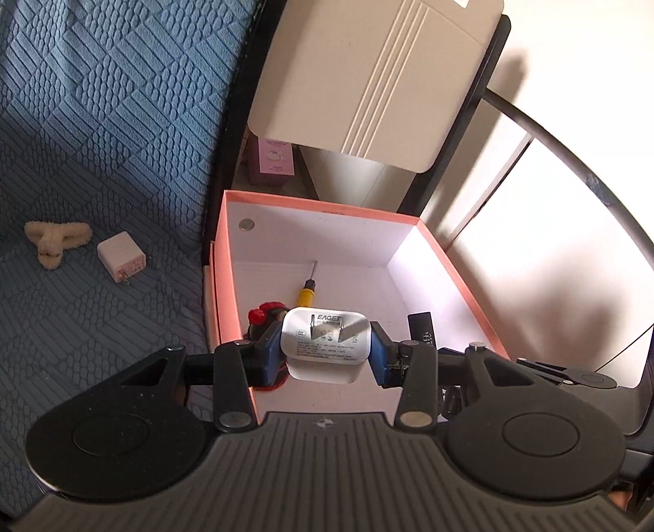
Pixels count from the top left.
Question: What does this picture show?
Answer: A black gripper is holding a white charger over an open pink-edged box beside a blue textured fabric.

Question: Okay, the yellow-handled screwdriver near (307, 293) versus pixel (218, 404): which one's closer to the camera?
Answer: pixel (218, 404)

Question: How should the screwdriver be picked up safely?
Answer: By its handle, not the metal shaft

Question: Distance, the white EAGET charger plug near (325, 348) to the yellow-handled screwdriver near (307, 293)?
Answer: approx. 28 centimetres

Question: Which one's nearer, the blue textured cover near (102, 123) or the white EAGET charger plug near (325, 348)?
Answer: the white EAGET charger plug

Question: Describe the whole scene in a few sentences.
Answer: A black gripper holds a white charger plug above an open box with a pink rim and a white interior. Inside the box are a yellow-and-black screwdriver and some red and black items. To the left, a fuzzy beige item and a small pale pink block-shaped plug lie on a blue textured fabric.

